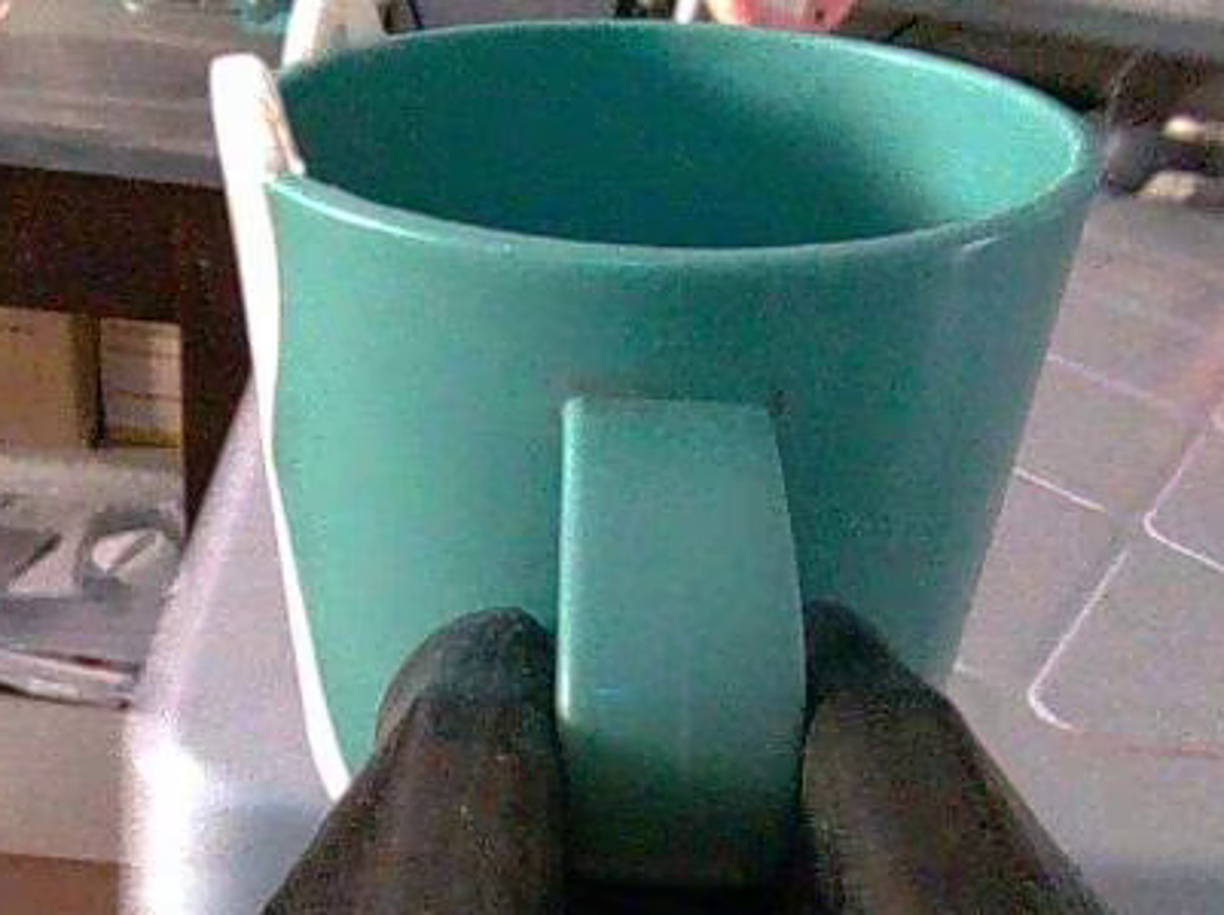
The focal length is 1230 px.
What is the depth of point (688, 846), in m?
0.074
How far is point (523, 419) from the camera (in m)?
0.095
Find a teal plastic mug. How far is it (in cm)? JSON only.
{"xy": [654, 318], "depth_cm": 8.8}
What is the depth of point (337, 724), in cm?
13.3
